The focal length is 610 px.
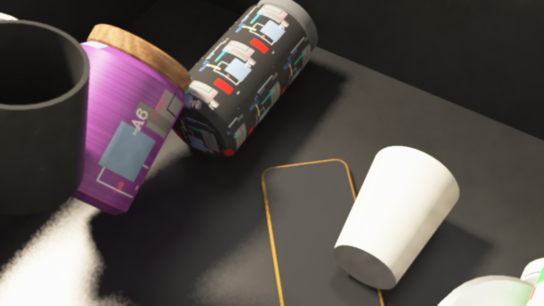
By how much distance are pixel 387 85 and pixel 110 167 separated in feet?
0.93

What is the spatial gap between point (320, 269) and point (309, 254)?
15mm

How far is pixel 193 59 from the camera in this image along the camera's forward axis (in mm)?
605

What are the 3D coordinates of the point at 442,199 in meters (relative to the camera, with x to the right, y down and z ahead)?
(0.123, 0.034, 0.440)

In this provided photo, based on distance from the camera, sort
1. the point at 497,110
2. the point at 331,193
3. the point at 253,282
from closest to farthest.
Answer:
1. the point at 253,282
2. the point at 331,193
3. the point at 497,110

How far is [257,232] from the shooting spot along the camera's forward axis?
48.9 centimetres

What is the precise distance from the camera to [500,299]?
1.079 feet

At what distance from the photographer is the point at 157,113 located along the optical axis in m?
0.43

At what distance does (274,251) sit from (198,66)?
16.5 cm

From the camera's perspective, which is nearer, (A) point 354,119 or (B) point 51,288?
(B) point 51,288

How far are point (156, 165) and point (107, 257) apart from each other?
3.63 inches

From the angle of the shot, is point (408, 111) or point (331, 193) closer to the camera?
point (331, 193)

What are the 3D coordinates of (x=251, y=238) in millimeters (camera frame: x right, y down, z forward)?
(-17, 68, 486)

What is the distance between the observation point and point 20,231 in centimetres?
49.6

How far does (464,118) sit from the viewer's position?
55.2cm

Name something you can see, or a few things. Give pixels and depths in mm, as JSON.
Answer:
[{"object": "cup", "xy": [394, 215], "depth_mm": 423}, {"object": "jar", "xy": [244, 76], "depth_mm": 497}]

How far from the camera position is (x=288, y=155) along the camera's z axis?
0.53 metres

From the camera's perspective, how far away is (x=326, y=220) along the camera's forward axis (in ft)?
1.59
